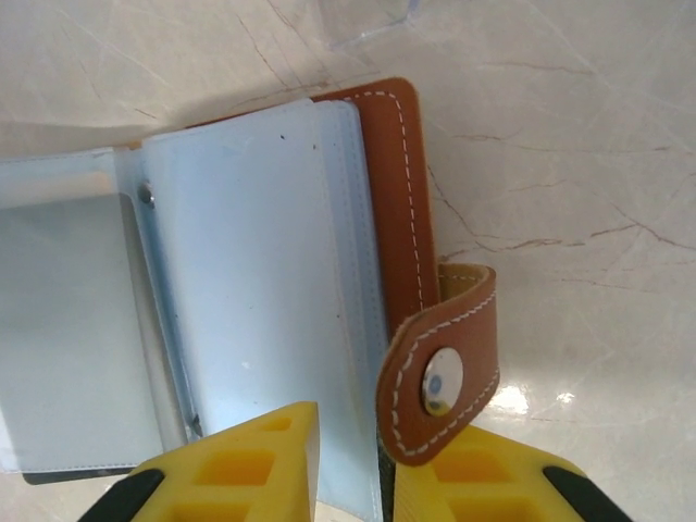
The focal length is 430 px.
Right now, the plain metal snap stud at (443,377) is 3.7 centimetres from the gripper tips.
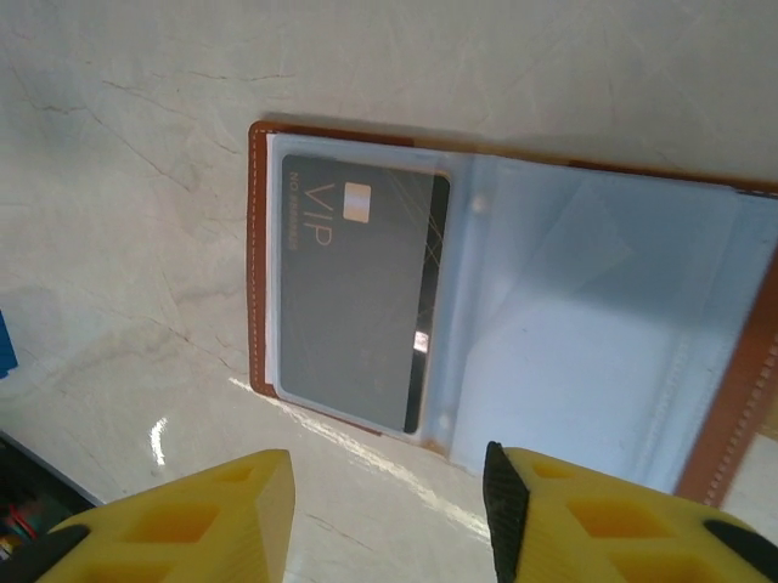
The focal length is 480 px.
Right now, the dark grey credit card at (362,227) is 7.5 centimetres from the gripper tips.
